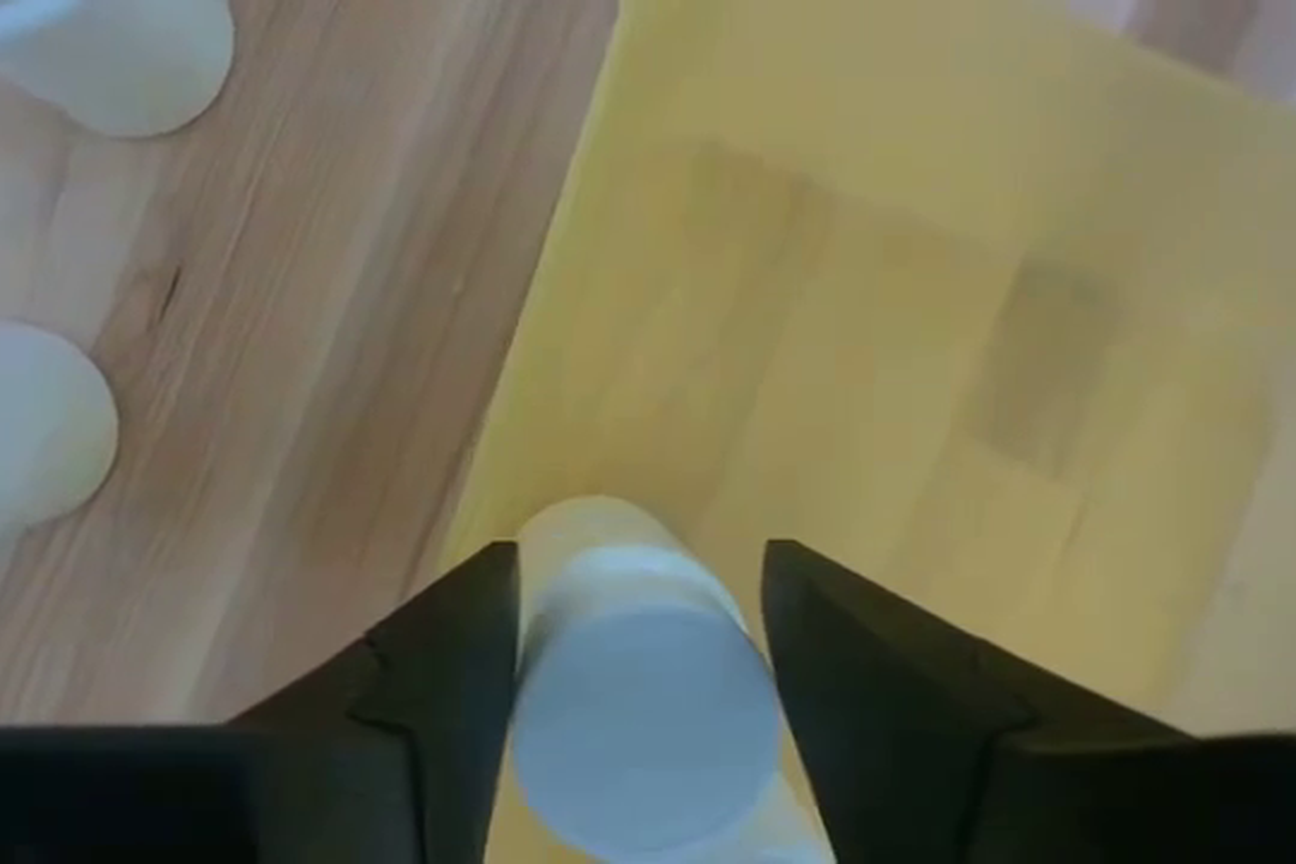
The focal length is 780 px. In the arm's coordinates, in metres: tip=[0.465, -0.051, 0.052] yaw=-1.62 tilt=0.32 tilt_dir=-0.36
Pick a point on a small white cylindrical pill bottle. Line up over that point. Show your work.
Small white cylindrical pill bottle: pixel (634, 685)
Where the gripper would land: (645, 568)
Gap right in the image ≈ -0.005 m
Gap up in the image ≈ -0.010 m
Image right, in the arm's axes = (cos(yaw), sin(yaw)) = (cos(-1.62), sin(-1.62)) = (-0.049, -0.999)
Image up, in the arm's axes = (-sin(yaw), cos(yaw)) = (0.999, -0.049)
Move = gap right × image right + gap up × image up = -0.005 × (-0.049, -0.999) + (-0.010) × (0.999, -0.049) = (-0.010, 0.005) m
New position = tip + move = (0.465, -0.051) + (-0.010, 0.005) = (0.455, -0.046) m
Length of the move = √((-0.010)² + 0.005²) = 0.011 m
Lined up before the move (within 0.02 m)? 0.011 < 0.02, so yes
